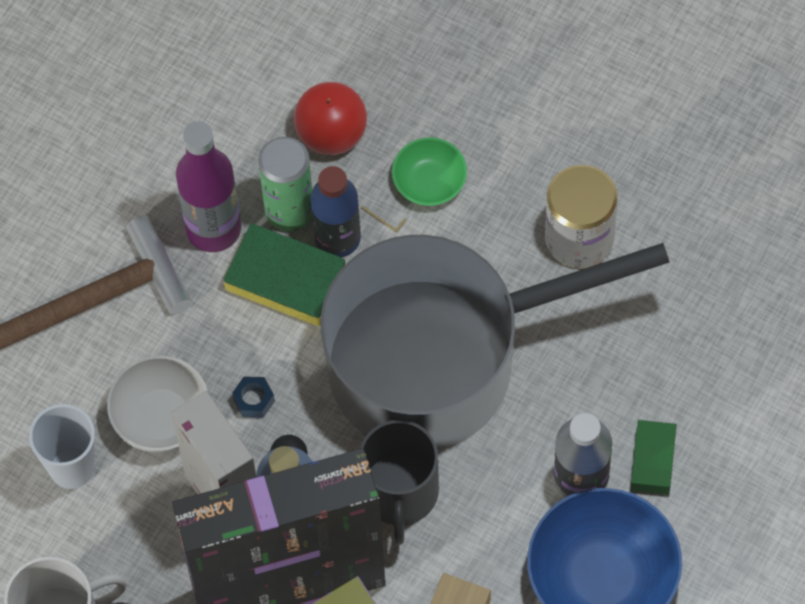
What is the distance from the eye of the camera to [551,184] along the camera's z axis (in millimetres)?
3708

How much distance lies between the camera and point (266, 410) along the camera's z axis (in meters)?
3.723

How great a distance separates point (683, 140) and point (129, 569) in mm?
760

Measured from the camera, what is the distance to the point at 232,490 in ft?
11.193

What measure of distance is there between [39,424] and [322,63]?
540 mm

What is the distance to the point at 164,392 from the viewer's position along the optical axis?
3739 millimetres

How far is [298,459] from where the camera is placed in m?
3.566

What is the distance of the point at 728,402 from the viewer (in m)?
3.726

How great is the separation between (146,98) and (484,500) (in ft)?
1.944

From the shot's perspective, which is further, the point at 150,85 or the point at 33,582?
the point at 150,85

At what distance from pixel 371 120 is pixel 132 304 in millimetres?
333

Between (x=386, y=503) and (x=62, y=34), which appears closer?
(x=386, y=503)

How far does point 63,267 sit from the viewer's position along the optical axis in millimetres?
3801

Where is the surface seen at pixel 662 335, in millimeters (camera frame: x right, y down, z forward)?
(274, 35, 3756)

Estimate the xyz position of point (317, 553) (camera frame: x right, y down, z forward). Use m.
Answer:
(-0.084, 0.247, 3.500)

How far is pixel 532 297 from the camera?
364.9 centimetres

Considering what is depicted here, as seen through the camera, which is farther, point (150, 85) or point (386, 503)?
point (150, 85)
